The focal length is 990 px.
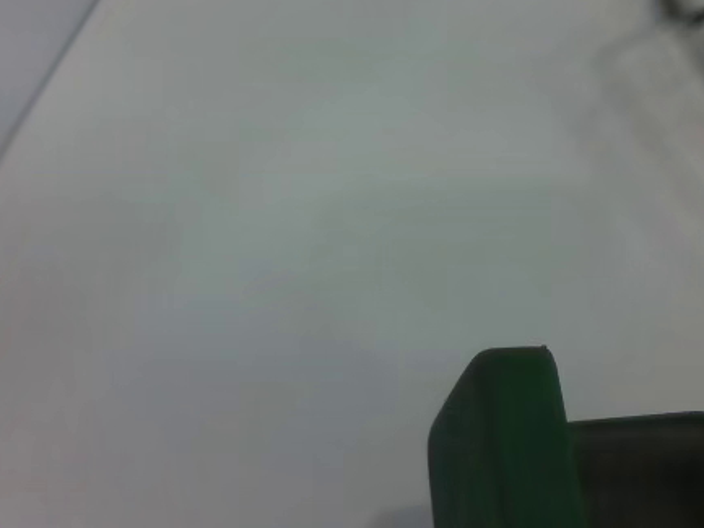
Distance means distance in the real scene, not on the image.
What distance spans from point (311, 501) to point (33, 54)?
0.228 meters

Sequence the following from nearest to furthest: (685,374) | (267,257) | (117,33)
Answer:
(685,374) → (267,257) → (117,33)

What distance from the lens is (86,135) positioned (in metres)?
0.424

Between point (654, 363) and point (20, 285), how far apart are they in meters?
0.241

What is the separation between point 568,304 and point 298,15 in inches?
7.19

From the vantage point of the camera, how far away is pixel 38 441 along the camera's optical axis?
0.361 metres

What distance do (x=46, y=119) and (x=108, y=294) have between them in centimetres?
9.8

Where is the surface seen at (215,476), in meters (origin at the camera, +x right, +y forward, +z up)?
(-0.046, 0.340, -0.072)

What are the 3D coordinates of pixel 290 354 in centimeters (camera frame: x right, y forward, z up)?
(-2.2, 35.6, -3.3)

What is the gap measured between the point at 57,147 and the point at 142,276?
82 millimetres

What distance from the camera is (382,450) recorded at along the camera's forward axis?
1.091 ft

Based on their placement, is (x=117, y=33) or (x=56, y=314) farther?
(x=117, y=33)

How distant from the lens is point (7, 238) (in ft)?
1.336

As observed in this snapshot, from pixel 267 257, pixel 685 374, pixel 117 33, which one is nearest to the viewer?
pixel 685 374

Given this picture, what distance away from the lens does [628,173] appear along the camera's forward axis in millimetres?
364

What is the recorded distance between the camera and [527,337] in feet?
1.121

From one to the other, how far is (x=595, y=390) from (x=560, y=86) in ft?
0.416

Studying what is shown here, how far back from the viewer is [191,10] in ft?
1.470

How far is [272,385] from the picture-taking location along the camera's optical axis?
1.156 ft

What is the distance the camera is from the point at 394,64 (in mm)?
411

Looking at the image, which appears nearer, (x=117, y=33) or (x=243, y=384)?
(x=243, y=384)

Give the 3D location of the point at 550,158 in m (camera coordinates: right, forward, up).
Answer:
(0.075, 0.374, 0.040)
